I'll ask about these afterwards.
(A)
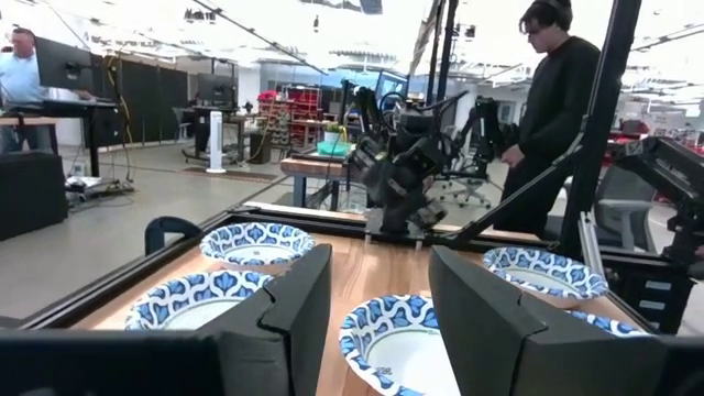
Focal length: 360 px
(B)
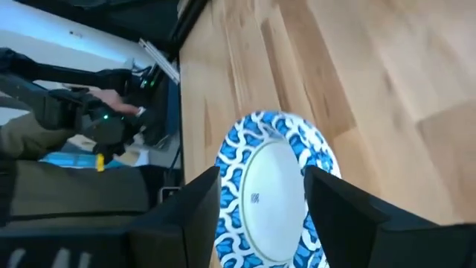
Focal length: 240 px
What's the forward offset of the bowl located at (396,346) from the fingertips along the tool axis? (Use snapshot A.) 23.7 cm
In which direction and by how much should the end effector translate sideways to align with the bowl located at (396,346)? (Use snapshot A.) right 3.9 cm
